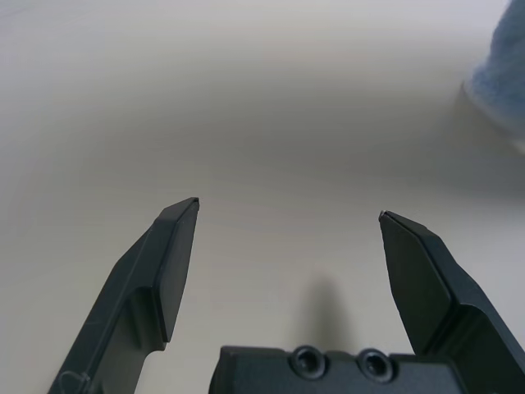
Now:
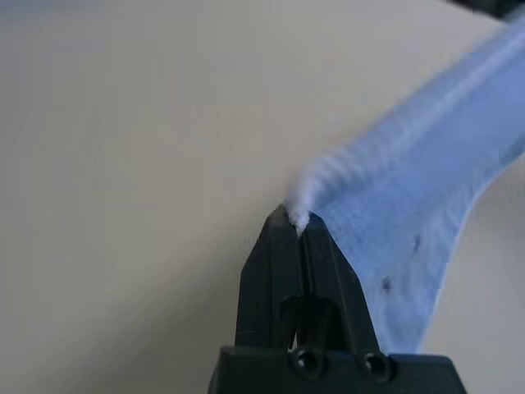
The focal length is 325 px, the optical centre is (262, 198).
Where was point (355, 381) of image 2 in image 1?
on the gripper
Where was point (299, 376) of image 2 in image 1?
on the gripper
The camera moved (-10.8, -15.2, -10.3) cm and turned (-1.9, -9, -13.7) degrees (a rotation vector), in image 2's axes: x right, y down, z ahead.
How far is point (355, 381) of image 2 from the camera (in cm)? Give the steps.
Same point in image 1: it moves with the camera, so can't triangulate
Depth ≈ 5.9 cm
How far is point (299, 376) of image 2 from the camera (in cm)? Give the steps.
Same point in image 1: it moves with the camera, so can't triangulate
Depth ≈ 5.8 cm
